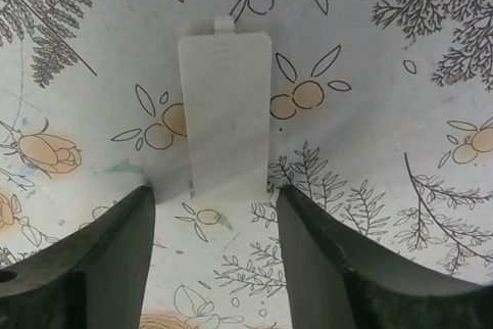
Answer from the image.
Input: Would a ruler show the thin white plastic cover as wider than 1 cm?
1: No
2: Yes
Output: 2
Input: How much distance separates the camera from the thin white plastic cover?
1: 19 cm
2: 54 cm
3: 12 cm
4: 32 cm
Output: 3
